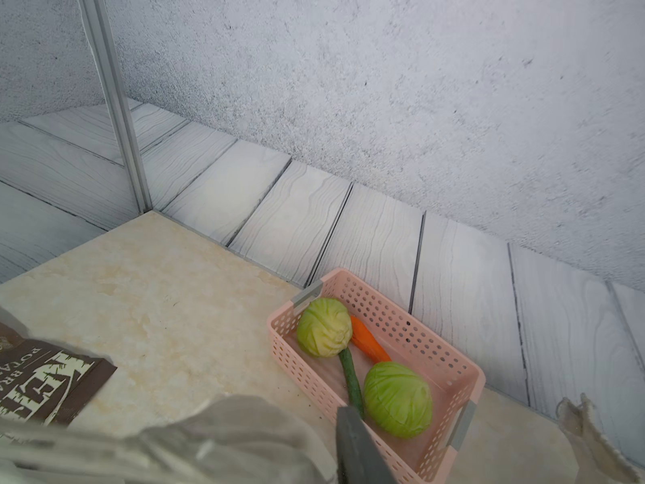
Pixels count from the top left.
- Tell me how far into the scene the spot at pixel (x=290, y=142) sits, measured from the camera. Report lengths in m. Use a full sentence.
- The spot at pixel (x=290, y=142) sits 0.791 m from the camera.
- What depth does the camera see the spot at pixel (x=537, y=25) at, in m? Use a full sentence.
- Looking through the camera, the spot at pixel (x=537, y=25) is about 0.461 m away.
- How much farther than the spot at pixel (x=148, y=251) is the spot at pixel (x=232, y=66) from the camera, in m? Use a full sentence.
- Measured from the camera, the spot at pixel (x=232, y=66) sits behind the spot at pixel (x=148, y=251) by 0.170 m.
- I'd like to know the distance between the spot at pixel (x=232, y=66) and the spot at pixel (x=290, y=142). Report lengths in m. Use a full sentence.
- The actual distance between the spot at pixel (x=232, y=66) and the spot at pixel (x=290, y=142) is close to 0.233 m.
- What's the depth of the spot at pixel (x=395, y=194) in this frame, in m? Use a full sentence.
- In this image, the depth of the spot at pixel (x=395, y=194) is roughly 0.734 m.
- For this image, is the spot at pixel (x=256, y=103) less than 0.3 m away from the camera? Reply YES or NO.
- NO
